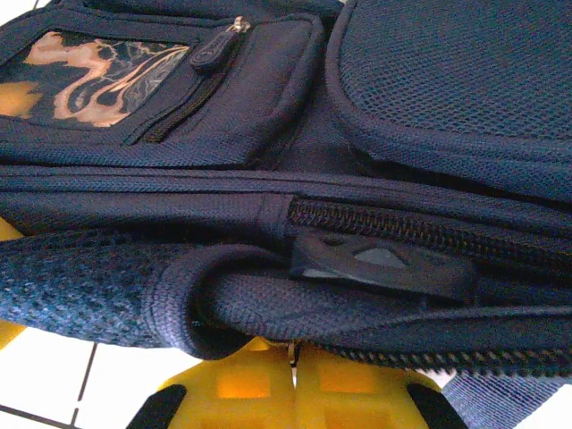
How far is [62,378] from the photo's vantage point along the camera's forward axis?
251 millimetres

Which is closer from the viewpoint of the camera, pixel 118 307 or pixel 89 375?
pixel 118 307

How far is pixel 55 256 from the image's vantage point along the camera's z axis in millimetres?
74

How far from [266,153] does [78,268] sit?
0.06 meters

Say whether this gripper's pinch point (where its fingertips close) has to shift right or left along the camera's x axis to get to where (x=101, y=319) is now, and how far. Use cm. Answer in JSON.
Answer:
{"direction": "left", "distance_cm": 3.5}

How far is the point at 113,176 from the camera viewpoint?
0.321ft

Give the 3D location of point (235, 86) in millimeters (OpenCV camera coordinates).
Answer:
(-19, -50, 132)

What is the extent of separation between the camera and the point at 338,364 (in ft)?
0.23

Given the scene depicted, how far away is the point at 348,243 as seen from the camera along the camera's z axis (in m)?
0.07

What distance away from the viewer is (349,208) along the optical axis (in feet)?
0.26

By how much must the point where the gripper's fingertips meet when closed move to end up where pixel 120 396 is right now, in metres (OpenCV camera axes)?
(-0.115, 0.087, 0.145)

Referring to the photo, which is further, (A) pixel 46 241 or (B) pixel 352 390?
(A) pixel 46 241

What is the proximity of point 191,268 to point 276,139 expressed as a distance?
0.06 meters

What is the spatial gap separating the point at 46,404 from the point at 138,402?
0.07m

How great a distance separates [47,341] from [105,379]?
5.9cm

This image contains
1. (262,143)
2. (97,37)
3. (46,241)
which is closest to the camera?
(46,241)

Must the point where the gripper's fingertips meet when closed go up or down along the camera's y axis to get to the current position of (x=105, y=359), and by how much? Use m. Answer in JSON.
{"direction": "down", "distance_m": 0.066}

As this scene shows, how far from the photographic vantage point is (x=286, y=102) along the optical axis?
117 millimetres

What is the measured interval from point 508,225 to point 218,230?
0.07m

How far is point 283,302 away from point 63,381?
0.27 m

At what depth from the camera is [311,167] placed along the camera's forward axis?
4.30 inches

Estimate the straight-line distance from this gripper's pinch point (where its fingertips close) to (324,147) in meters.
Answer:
0.06

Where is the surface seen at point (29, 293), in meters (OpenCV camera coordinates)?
(-0.050, 0.015, 0.068)

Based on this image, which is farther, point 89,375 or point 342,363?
point 89,375

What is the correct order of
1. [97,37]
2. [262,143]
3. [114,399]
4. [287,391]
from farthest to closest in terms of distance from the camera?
[114,399], [97,37], [262,143], [287,391]

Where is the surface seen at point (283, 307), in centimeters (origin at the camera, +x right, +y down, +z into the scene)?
(0.0, 1.5, 6.1)

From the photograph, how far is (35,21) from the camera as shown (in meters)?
0.19
